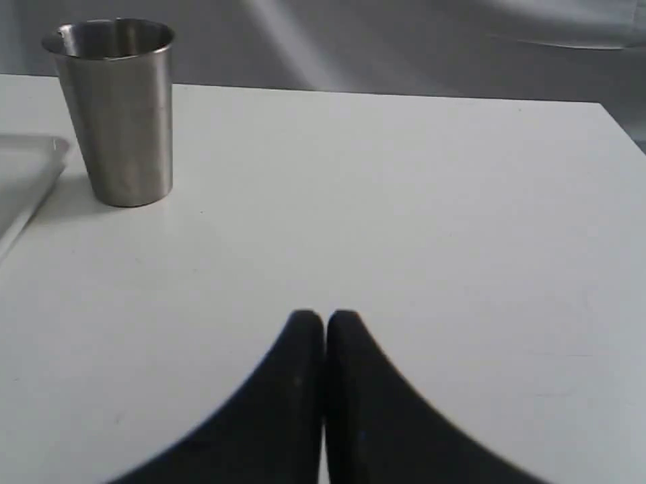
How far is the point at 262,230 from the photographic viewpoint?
1.498ft

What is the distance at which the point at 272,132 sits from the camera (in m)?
0.597

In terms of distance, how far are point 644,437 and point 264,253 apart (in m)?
0.258

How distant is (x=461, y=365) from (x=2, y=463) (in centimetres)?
24.6

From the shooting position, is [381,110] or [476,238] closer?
[476,238]

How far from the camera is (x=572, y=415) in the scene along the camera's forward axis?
0.337 m

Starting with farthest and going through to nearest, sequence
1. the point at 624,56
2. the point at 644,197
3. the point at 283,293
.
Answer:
the point at 624,56 > the point at 644,197 > the point at 283,293

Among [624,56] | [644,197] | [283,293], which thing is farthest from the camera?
[624,56]

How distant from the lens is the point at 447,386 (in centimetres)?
34.5

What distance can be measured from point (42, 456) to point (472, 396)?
0.223m

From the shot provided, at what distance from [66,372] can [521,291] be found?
0.295m

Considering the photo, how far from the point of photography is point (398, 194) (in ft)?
1.698

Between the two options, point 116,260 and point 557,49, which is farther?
point 557,49

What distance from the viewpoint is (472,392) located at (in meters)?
0.343

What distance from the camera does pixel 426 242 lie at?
1.516 feet

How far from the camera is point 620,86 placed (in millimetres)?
1147

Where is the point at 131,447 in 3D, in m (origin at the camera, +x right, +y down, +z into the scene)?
(-0.093, 0.100, 0.297)

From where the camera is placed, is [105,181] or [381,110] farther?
[381,110]

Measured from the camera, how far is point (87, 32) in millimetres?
456

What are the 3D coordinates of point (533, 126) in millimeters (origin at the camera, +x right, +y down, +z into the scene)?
(230, -127, 660)

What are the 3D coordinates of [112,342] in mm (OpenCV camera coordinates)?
(-123, 59, 353)

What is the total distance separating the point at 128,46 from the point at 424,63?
31.42 inches

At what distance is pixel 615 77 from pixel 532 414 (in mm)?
1001
